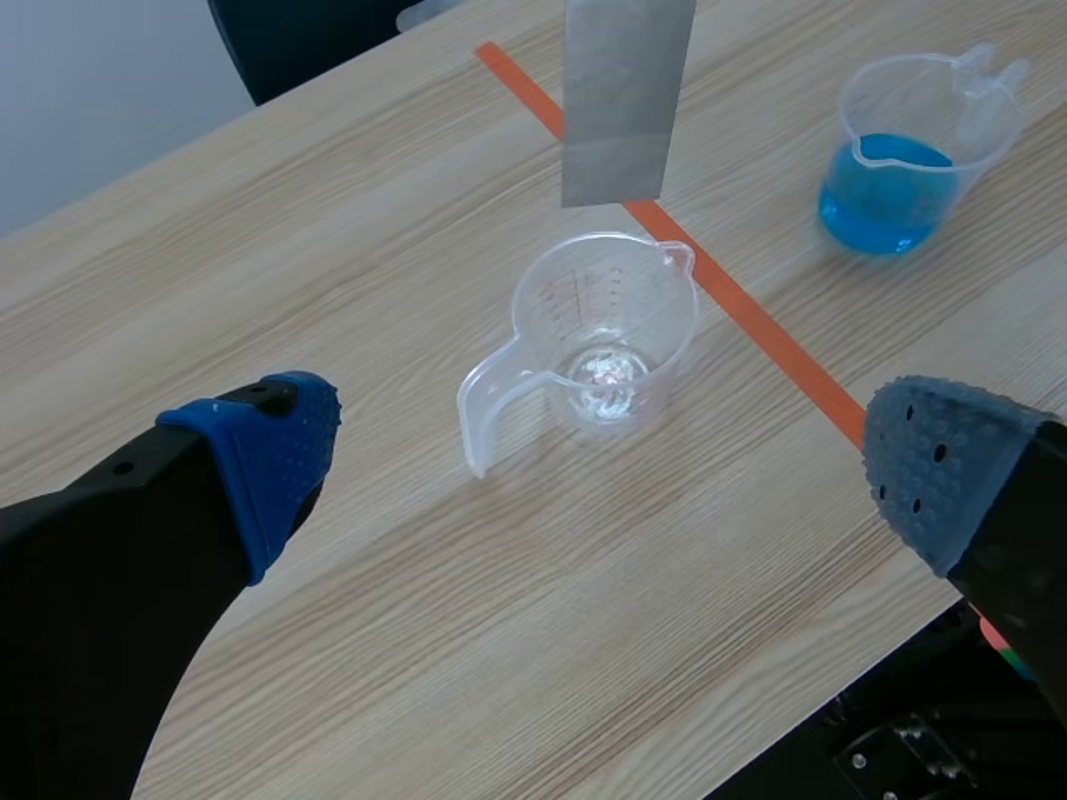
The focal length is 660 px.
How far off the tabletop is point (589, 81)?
7.4 in
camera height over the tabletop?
14.4 in
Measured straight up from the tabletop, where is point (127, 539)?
11.9 in
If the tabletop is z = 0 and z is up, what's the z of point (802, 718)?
0.0 in
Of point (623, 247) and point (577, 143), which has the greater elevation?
Point (577, 143)
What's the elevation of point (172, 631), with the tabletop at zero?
11.5 in
